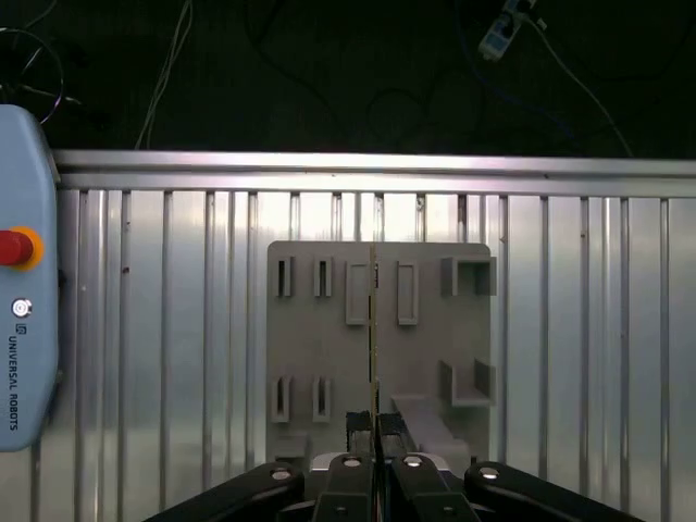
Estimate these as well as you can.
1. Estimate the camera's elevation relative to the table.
It's 40.7 cm up.
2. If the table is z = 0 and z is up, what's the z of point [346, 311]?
It's 1.8 cm up.
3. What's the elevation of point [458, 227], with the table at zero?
It's 0.0 cm up.
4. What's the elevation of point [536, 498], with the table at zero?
It's 31.0 cm up.
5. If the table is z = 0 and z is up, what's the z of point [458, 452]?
Its height is 14.4 cm.
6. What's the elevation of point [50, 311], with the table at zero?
Its height is 3.8 cm.
